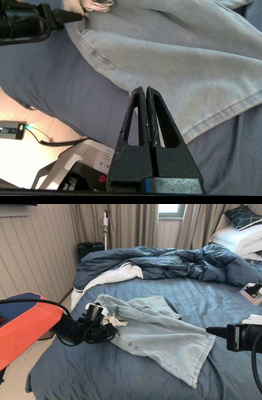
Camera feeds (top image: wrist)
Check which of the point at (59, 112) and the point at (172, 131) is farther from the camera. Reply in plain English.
Looks like the point at (59, 112).
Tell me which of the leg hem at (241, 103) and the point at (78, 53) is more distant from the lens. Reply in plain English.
The point at (78, 53), it's more distant.
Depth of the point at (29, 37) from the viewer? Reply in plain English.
Around 34.8 cm.
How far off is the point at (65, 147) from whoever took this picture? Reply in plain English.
About 108.8 cm.
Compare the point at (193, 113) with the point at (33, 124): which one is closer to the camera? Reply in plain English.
That would be the point at (193, 113).
